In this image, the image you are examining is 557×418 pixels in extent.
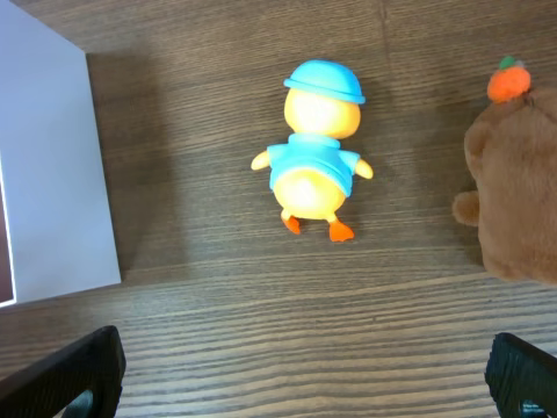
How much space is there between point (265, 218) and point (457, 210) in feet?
0.44

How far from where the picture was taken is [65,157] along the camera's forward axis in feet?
0.89

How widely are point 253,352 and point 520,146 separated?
8.54 inches

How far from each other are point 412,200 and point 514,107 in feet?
0.28

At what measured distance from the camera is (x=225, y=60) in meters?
0.29

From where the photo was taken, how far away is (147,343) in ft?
0.96

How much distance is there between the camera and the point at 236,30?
29.4 centimetres

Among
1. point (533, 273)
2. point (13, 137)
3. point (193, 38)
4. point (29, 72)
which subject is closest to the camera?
point (533, 273)

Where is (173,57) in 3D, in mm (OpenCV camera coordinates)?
(-82, -119, 304)

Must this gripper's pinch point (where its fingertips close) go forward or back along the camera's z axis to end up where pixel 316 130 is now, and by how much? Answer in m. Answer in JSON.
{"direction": "forward", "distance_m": 0.146}

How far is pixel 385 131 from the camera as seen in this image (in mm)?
265

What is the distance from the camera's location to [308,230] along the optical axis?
272 millimetres

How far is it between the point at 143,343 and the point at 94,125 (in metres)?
0.17

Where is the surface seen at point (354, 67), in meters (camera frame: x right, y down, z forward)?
(0.057, -0.104, 0.273)

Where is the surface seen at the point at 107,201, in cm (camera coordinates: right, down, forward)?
(-13.2, -0.6, 30.5)

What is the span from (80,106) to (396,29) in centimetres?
24.3

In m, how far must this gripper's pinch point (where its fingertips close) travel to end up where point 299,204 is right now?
0.14

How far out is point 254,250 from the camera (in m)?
0.28

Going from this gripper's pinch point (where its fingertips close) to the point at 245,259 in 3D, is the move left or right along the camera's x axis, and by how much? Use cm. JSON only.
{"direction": "left", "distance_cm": 3.2}

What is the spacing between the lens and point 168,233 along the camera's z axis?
0.29 meters

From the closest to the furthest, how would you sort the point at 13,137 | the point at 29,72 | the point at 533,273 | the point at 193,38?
the point at 533,273
the point at 13,137
the point at 29,72
the point at 193,38

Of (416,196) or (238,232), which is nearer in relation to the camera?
(416,196)

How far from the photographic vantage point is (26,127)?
0.24 metres

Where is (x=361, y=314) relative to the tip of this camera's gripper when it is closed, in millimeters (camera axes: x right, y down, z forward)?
(50, 39, 166)

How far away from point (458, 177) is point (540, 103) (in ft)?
0.24

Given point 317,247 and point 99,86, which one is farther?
point 99,86

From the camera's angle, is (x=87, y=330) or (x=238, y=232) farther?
(x=87, y=330)
